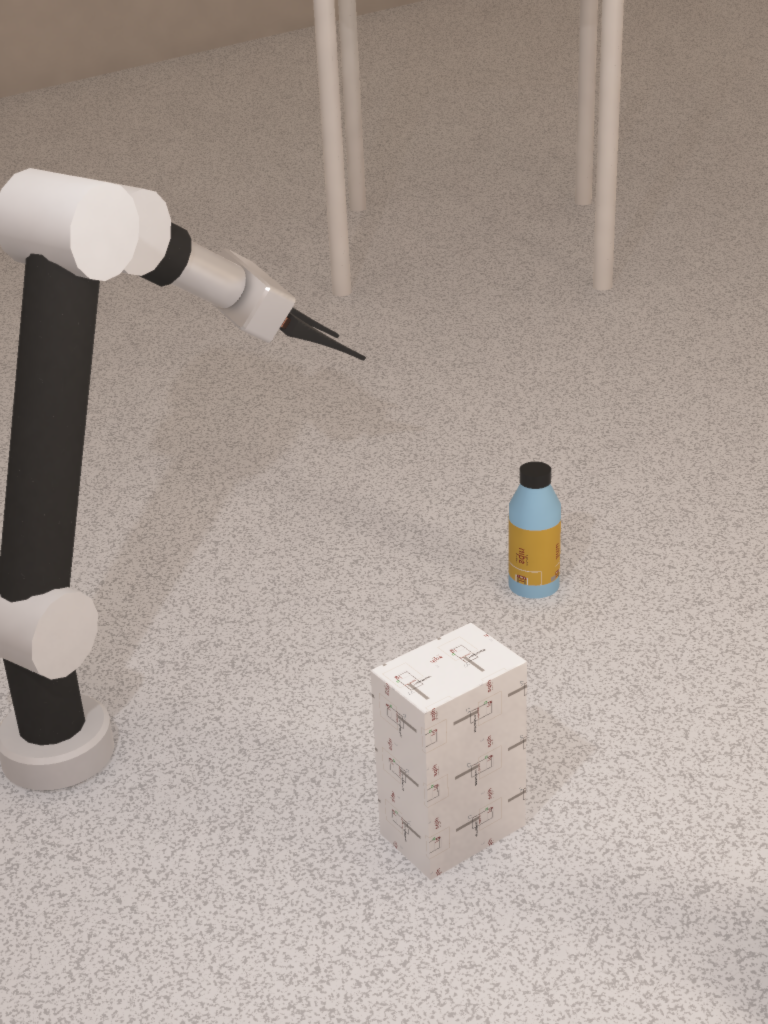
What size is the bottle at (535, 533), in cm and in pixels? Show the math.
Real size: about 13.7 cm
Opposite edges: (535, 461), (535, 598)
Size in pixels = 598 - 461 = 137 px
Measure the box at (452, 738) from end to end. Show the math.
Real size: about 17.5 cm
Opposite edges: (446, 634), (460, 862)
Size in pixels = sqrt((460 - 446)^2 + (862 - 634)^2) = 228 px
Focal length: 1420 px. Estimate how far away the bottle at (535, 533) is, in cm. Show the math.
Depth = focal length * real size / size in pixels = 1420 * 13.7 / 137 = 142.0 cm
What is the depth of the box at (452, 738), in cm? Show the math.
Depth = focal length * real size / size in pixels = 1420 * 17.5 / 228 = 109.0 cm
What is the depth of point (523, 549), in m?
1.355
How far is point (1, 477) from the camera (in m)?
1.641
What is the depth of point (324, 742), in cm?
120.7
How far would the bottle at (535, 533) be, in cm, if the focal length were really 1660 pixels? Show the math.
Depth = focal length * real size / size in pixels = 1660 * 13.7 / 137 = 166.0 cm
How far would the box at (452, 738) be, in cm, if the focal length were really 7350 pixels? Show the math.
Depth = focal length * real size / size in pixels = 7350 * 17.5 / 228 = 564.1 cm
